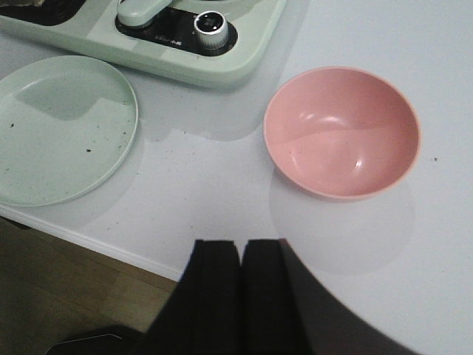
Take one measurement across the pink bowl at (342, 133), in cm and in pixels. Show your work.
True size ≈ 13.3 cm
Edges: (264, 133), (419, 133)
Apparent size = 419 − 264 = 155 px
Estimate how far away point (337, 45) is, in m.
0.435
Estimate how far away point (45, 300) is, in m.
1.088
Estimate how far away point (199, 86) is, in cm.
41.8
